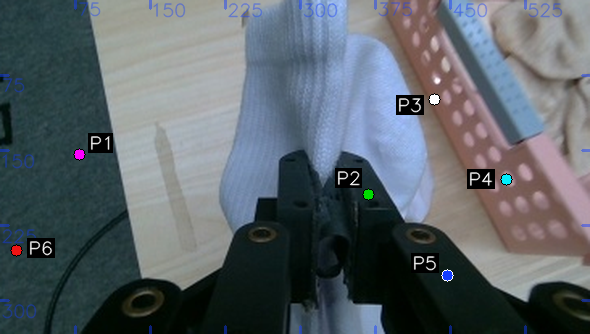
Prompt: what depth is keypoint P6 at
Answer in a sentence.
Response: Along the camera's viewing axis, keypoint P6 is 83.5 cm out.

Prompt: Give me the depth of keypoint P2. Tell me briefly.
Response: The camera depth at keypoint P2 is 8.4 cm.

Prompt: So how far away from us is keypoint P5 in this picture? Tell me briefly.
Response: The depth of keypoint P5 is 6.1 cm.

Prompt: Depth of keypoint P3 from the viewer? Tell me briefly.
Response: Keypoint P3 lies at roughly 23.7 cm from the camera.

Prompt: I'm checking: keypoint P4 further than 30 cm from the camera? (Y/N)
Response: N

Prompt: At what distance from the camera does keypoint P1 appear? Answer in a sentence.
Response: Keypoint P1 has a depth from the camera of 90.1 cm.

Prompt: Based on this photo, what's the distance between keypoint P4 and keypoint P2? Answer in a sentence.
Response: In the real scene, keypoint P4 and keypoint P2 are separated by 14.8 cm, point to point.

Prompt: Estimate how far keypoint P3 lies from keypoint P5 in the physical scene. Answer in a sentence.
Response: Keypoint P3 lies at a distance from keypoint P5 of about 20.0 cm.

